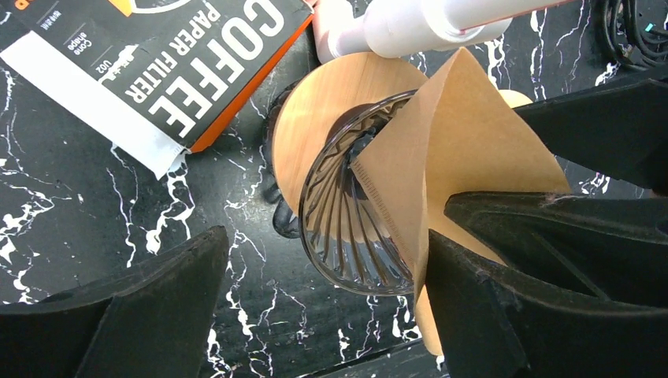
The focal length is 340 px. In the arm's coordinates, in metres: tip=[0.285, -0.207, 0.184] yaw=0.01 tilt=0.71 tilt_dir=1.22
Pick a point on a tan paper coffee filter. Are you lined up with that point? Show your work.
Tan paper coffee filter: at (455, 146)
Going straight down, the gripper lands at: (312, 222)
Offset right in the image: about 0.048 m
Offset up in the image: about 0.039 m
Image right, in the arm's axes = (cos(yaw), sin(yaw)) = (cos(0.01), sin(0.01)) = (1.000, 0.010)
Image up, in the arm's axes = (-sin(yaw), cos(yaw)) = (-0.010, 1.000)
Move = offset right * image right + offset up * image up = 0.048 * (1.000, 0.010) + 0.039 * (-0.010, 1.000) = (0.048, 0.039) m
Target = tip + move = (0.285, -0.207) + (0.048, 0.039) = (0.333, -0.168) m
Distance to move = sqrt(0.048^2 + 0.039^2) = 0.062 m
Lined up (within 0.02 m)? 0.062 >= 0.02, so no
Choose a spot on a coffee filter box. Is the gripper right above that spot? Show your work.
Coffee filter box: at (154, 67)
Going straight down, the gripper lands at: (312, 222)
Offset right in the image: about -0.079 m
Offset up in the image: about 0.080 m
Image right, in the arm's axes = (cos(yaw), sin(yaw)) = (cos(0.01), sin(0.01)) = (1.000, 0.010)
Image up, in the arm's axes = (-sin(yaw), cos(yaw)) = (-0.010, 1.000)
Move = offset right * image right + offset up * image up = -0.079 * (1.000, 0.010) + 0.080 * (-0.010, 1.000) = (-0.080, 0.079) m
Target = tip + move = (0.285, -0.207) + (-0.080, 0.079) = (0.205, -0.128) m
Distance to move = sqrt((-0.080)^2 + 0.079^2) = 0.112 m
Lined up (within 0.02 m)? 0.112 >= 0.02, so no
